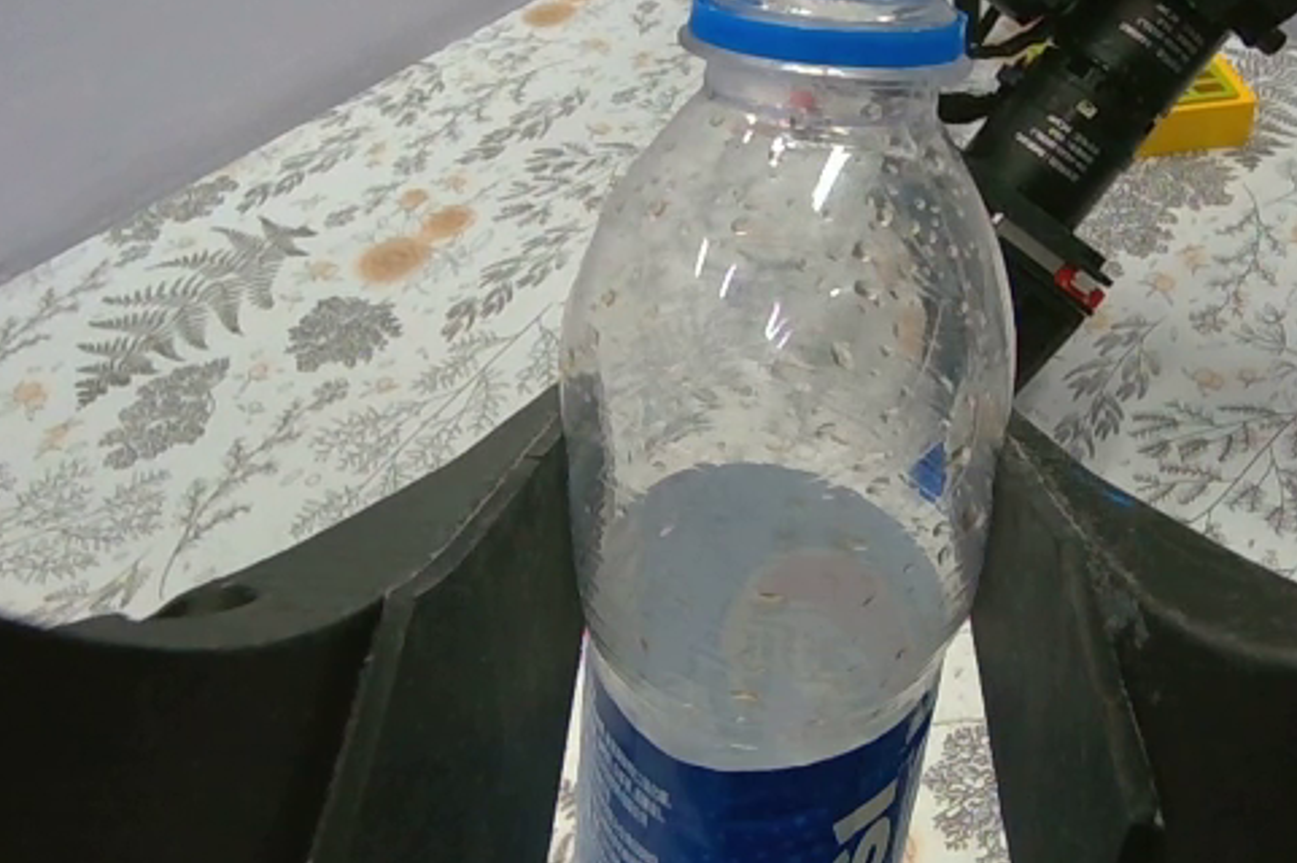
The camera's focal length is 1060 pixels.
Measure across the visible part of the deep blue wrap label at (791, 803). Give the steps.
True span: about 4.4 cm
Endpoints: (581, 792), (910, 810)
Span in pixels = sqrt((910 - 581)^2 + (810 - 792)^2) = 329 px
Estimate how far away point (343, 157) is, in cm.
69.1
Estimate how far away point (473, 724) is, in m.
0.09
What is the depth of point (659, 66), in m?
0.75
